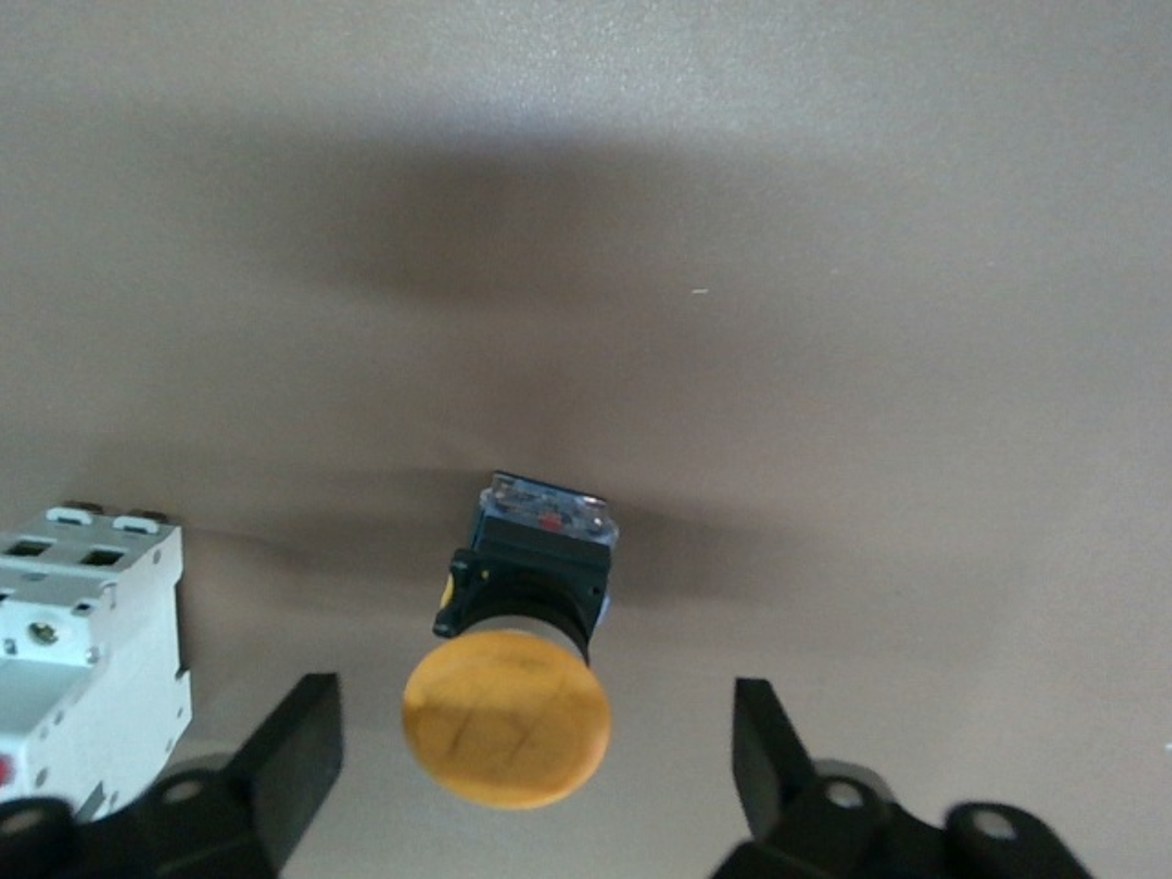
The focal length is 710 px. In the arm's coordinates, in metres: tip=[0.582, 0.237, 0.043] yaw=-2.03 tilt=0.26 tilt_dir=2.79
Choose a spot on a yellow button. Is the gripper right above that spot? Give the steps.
Yellow button: pixel (510, 720)
Spot straight below the gripper: (544, 700)
Offset right in the image: about -0.005 m
Offset up in the image: about 0.023 m, after correcting for the viewing angle (in raw pixels, the point is below the landing spot)
Image right, in the arm's axes = (cos(yaw), sin(yaw)) = (cos(-2.03), sin(-2.03)) = (-0.443, -0.896)
Image up, in the arm's axes = (-sin(yaw), cos(yaw)) = (0.896, -0.443)
Move = offset right * image right + offset up * image up = -0.005 * (-0.443, -0.896) + 0.023 * (0.896, -0.443) = (0.023, -0.006) m
Goal = tip + move = (0.582, 0.237) + (0.023, -0.006) = (0.605, 0.231) m
Length of the move = sqrt(0.023^2 + (-0.006)^2) = 0.024 m
Lined up (within 0.02 m)? 0.024 >= 0.02, so no
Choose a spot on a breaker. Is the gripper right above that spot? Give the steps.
Breaker: pixel (83, 641)
Spot straight below the gripper: (544, 700)
Offset right in the image: about -0.104 m
Offset up in the image: about 0.017 m
Image right, in the arm's axes = (cos(yaw), sin(yaw)) = (cos(-2.03), sin(-2.03)) = (-0.443, -0.896)
Image up, in the arm's axes = (-sin(yaw), cos(yaw)) = (0.896, -0.443)
Move = offset right * image right + offset up * image up = -0.104 * (-0.443, -0.896) + 0.017 * (0.896, -0.443) = (0.061, 0.086) m
Goal = tip + move = (0.582, 0.237) + (0.061, 0.086) = (0.643, 0.323) m
Length of the move = sqrt(0.061^2 + 0.086^2) = 0.105 m
Lined up (within 0.02 m)? 0.105 >= 0.02, so no
